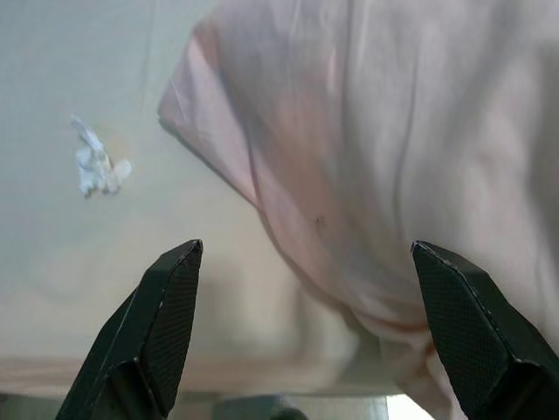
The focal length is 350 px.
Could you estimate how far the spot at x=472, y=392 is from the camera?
8 cm

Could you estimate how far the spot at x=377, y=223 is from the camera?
15 cm

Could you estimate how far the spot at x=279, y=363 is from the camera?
22 cm

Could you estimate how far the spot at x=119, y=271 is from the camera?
25 cm

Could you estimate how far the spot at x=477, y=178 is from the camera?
11 cm

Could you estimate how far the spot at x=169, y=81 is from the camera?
28 cm

